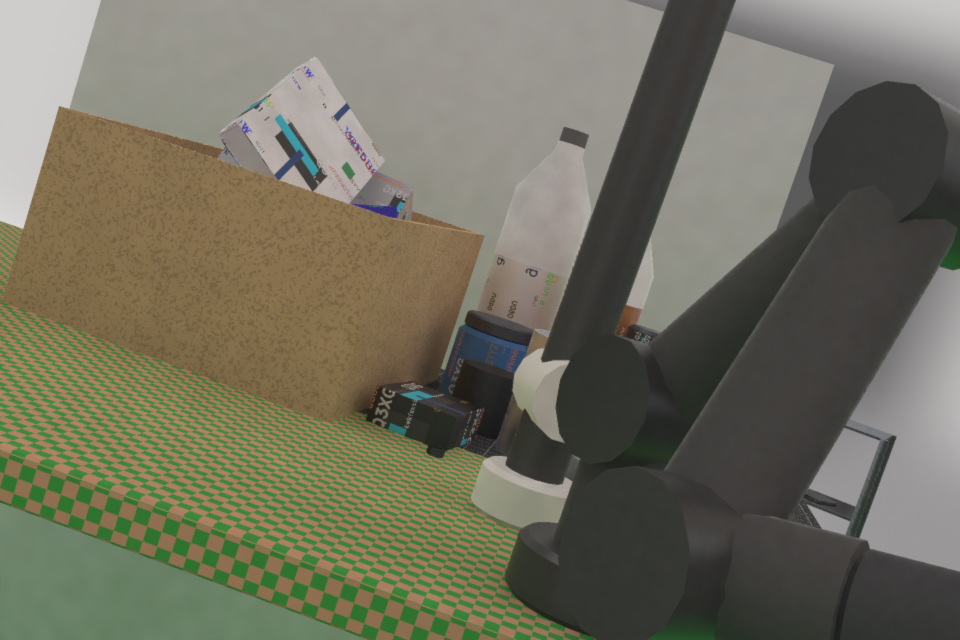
- Which of the cylinder at (485, 393) and the bottle at (540, 238) is the camera farther from?
= bottle
- camera to the book at (305, 136) distance pls
[cm] Just the number.
= 113.2
- Estimate the camera's range to the box at (424, 414). [cm] Just the number.
= 99.9
- Which is the far one, the surface at (505, 577) or the surface at (75, 247)?
= surface at (75, 247)
- From where this photo was taken, how far away is the surface at (485, 386) in cm? Just the number.
= 110.6
- If I'm looking through this camera, how far away is the surface at (335, 272) in cm? Just the number.
= 95.5
- What depth does the camera see the surface at (126, 272) at in cm? Just the number.
= 98.7
- Please tell me the depth of the surface at (394, 337) as seen from the camera. [cm] Just the number.
= 107.9
